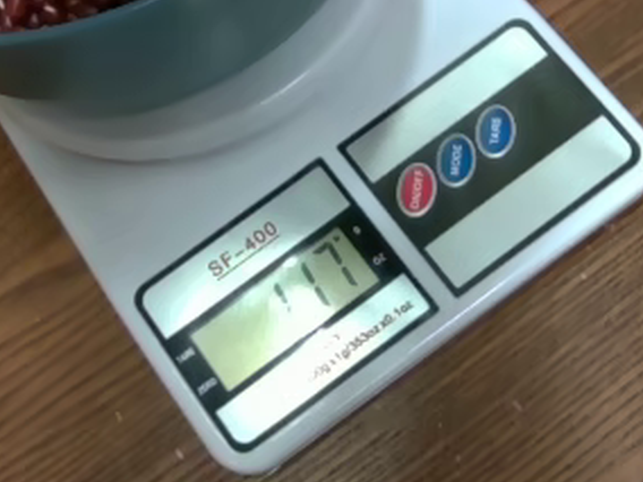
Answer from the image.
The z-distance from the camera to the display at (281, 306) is 205mm.
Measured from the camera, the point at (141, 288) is 210mm away.
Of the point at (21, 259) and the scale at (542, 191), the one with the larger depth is the point at (21, 259).
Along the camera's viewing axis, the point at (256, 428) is 197mm out.
